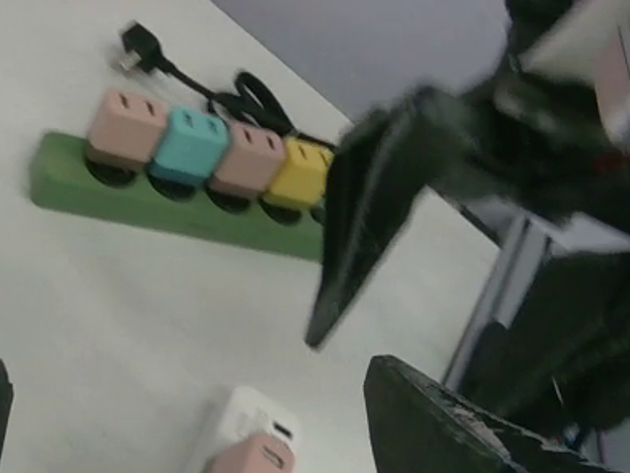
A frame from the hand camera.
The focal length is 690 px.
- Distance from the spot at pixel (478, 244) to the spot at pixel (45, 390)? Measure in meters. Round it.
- About 0.48 meters apart.
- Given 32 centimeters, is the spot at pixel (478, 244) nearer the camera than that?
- no
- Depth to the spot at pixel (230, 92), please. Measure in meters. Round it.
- Around 0.64 meters.
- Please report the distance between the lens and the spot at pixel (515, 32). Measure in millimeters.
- It's roughly 254 millimeters from the lens.
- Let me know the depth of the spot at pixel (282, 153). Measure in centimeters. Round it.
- It's 49 centimeters away.
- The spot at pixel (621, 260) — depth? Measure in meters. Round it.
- It's roughly 0.26 meters from the lens.
